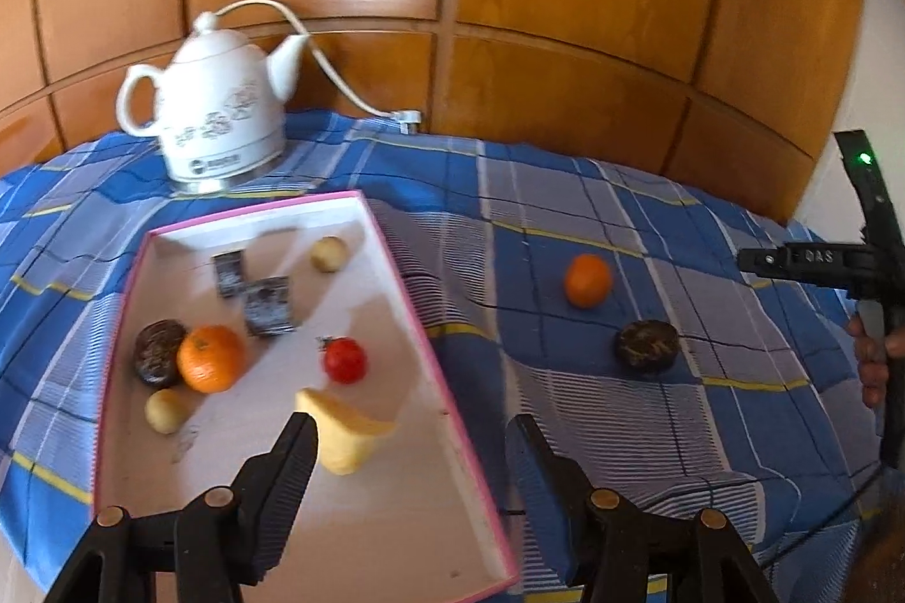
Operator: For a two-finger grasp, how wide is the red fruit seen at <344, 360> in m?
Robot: 0.025 meters
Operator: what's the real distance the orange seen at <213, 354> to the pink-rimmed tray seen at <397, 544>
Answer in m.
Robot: 0.135 meters
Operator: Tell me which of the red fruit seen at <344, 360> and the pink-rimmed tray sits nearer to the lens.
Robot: the pink-rimmed tray
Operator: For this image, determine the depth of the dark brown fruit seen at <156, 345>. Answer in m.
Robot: 0.201 meters
